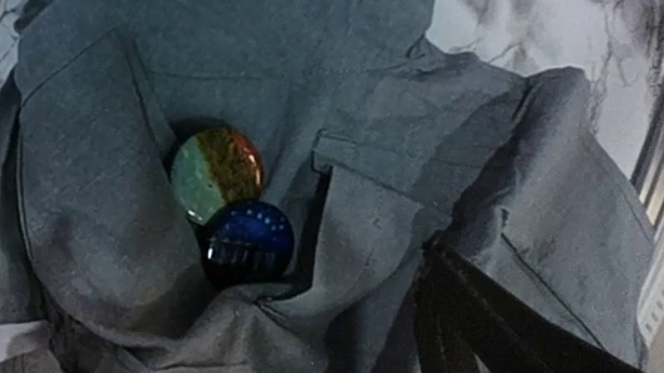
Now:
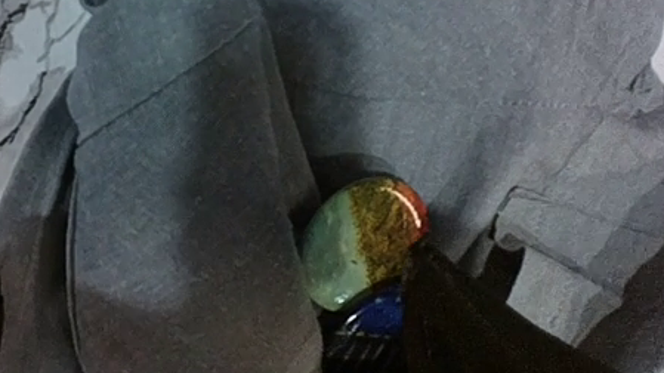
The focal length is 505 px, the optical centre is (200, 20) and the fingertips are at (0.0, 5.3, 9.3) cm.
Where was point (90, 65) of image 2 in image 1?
[27, 54]
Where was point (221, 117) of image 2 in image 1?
[103, 76]
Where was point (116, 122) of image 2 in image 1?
[43, 84]
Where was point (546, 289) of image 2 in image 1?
[360, 196]
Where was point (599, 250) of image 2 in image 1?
[410, 175]
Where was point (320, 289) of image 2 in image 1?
[189, 206]
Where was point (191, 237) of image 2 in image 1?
[93, 150]
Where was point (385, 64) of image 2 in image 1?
[211, 55]
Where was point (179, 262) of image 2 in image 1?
[87, 170]
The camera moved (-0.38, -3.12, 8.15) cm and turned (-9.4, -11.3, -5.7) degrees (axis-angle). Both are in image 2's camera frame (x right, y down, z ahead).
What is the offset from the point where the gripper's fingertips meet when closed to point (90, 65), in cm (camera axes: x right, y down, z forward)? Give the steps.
In image 1: (27, 54)
Lens distortion: small
With the camera's turn undone = (27, 54) rotated by (9.4, 11.3, 5.7) degrees = (134, -41)
Shift in y = -41 - 65 = -106 px
Pixels from centre = -41 - 20 = -61 px
Depth = (focal length * move down - pixels from centre * move ahead) / shift = (505 * (-3.12) - (-61) * 8.15) / (-106) = (-1575.6 - (-497.15)) / (-106) = -1078.45 / (-106) = 10.2 cm
Right of the camera = (x - centre x) * depth / focal length = (90 - 200) * 10.2 / 505 = -2.2 cm
Down from the camera = (y - centre y) * depth / focal length = (65 - 20) * 10.2 / 505 = 0.9 cm
Offset = (right, down, depth) - fingertips = (-2.2, 0.9, 10.2) - (0.0, 5.3, 9.3) = (-2.2, -4.4, 0.9) cm
Is that point where the fingertips would close? no
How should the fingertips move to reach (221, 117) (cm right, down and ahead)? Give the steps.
In image 1: (103, 76)
Lens distortion: small
With the camera's turn undone = (103, 76) rotated by (9.4, 11.3, 5.7) degrees = (203, -12)
Shift in y = -12 - 117 = -129 px
Pixels from centre = -12 - 20 = -32 px
Depth = (focal length * move down - pixels from centre * move ahead) / shift = (505 * (-3.12) - (-32) * 8.15) / (-129) = (-1575.6 - (-260.8)) / (-129) = -1314.8 / (-129) = 10.2 cm
Right of the camera = (x - centre x) * depth / focal length = (221 - 200) * 10.2 / 505 = 0.4 cm
Down from the camera = (y - centre y) * depth / focal length = (117 - 20) * 10.2 / 505 = 2.0 cm
Offset = (right, down, depth) - fingertips = (0.4, 2.0, 10.2) - (0.0, 5.3, 9.3) = (0.4, -3.3, 0.9) cm
Is that point where the fingertips would close? no
